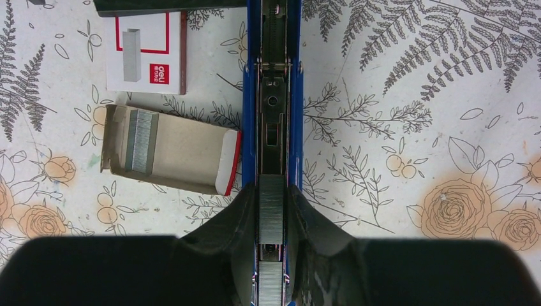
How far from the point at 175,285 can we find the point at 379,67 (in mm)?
150

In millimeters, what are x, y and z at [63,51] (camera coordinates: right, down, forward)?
(-117, -58, 153)

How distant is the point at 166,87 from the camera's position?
144mm

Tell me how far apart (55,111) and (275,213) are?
0.141m

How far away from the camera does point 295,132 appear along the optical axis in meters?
0.129

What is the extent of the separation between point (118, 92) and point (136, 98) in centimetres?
1.1

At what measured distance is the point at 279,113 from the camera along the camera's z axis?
12.4cm

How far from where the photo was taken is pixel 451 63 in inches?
5.83

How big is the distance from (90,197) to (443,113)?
213mm

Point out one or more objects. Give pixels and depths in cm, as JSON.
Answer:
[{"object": "white staple box", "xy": [145, 55], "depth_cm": 14.1}, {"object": "open cardboard tray", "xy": [185, 153], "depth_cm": 15.8}, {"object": "blue stapler", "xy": [272, 102], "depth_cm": 12.4}]

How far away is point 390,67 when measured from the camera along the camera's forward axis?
149 millimetres

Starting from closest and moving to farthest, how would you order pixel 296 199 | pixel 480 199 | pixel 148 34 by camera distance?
pixel 296 199 < pixel 148 34 < pixel 480 199

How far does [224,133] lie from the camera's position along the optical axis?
6.08 inches

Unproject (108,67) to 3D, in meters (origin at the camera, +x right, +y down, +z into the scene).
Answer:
(-0.086, -0.046, 0.143)

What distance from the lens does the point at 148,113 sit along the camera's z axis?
15.4 cm

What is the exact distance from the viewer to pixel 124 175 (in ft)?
0.524

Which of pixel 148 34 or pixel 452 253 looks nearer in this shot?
pixel 452 253

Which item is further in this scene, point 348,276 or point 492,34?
point 492,34
